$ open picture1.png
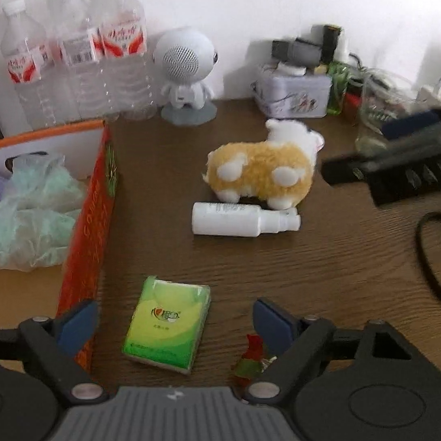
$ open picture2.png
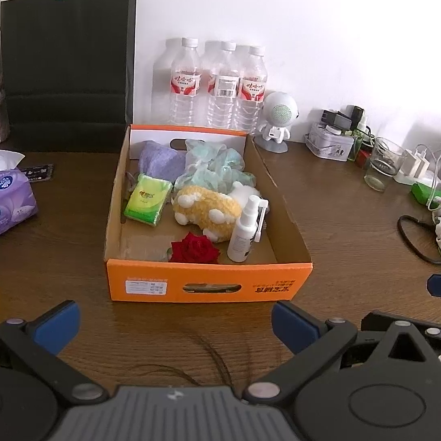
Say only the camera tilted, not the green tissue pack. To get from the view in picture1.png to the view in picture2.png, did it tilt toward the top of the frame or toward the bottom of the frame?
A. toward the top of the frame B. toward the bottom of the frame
B
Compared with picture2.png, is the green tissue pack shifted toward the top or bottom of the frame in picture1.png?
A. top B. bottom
B
